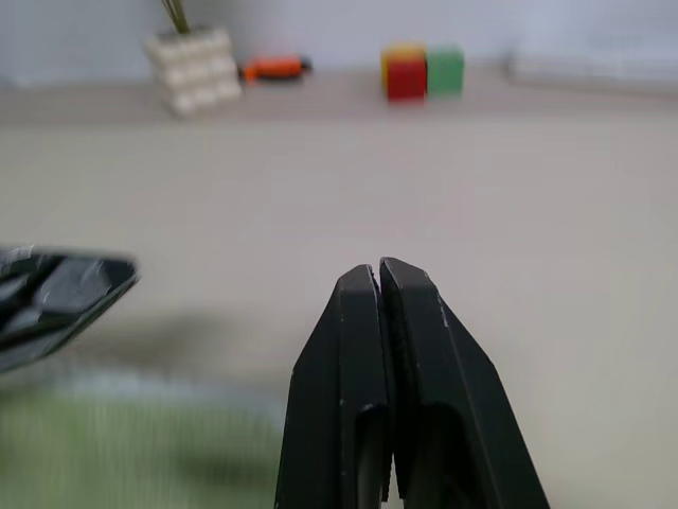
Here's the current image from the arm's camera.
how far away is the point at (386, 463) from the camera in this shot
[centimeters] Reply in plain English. Looking through the camera, the point at (386, 463) is about 6.3 cm away.
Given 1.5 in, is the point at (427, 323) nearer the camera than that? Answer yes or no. No
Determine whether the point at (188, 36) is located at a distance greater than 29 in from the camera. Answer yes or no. No
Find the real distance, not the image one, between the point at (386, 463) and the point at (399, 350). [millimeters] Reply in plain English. The 3D distance between the point at (386, 463) and the point at (399, 350) comes to 17 mm.
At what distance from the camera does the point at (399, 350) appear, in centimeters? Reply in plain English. The depth of the point at (399, 350) is 6.8 cm.
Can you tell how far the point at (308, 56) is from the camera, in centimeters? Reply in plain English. The point at (308, 56) sits 57.6 cm from the camera.
